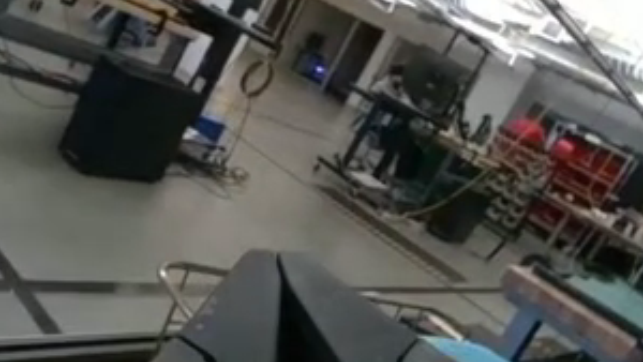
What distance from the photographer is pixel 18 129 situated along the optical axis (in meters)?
3.482

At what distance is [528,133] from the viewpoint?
5656mm

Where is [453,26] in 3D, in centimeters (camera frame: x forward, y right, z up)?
(550.8, 99.0, 118.9)

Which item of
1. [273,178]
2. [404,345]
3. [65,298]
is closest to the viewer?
[404,345]

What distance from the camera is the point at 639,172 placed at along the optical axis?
5.480m

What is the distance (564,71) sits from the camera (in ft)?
18.334

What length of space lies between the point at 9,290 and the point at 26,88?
238.3 centimetres

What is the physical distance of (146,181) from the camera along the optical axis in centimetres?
378.3

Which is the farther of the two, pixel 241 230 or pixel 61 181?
pixel 241 230

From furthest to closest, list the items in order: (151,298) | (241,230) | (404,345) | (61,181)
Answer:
(241,230) > (61,181) > (151,298) > (404,345)

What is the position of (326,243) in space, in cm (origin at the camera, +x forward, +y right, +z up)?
(447.0, 1.8, -39.3)

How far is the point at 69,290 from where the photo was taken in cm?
233.6

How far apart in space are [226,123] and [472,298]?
2010 millimetres

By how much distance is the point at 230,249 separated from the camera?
11.598 ft

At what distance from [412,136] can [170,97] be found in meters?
2.630

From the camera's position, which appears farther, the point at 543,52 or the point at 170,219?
the point at 543,52

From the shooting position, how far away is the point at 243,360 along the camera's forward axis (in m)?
0.069

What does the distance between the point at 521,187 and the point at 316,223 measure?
1.823 metres

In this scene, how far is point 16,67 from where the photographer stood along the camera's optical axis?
3.416 m

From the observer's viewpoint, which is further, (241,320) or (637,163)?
(637,163)

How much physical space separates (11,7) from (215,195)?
5.222ft

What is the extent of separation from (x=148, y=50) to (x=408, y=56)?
2.267 metres

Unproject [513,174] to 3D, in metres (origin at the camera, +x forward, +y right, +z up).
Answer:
(5.646, 1.458, 0.053)
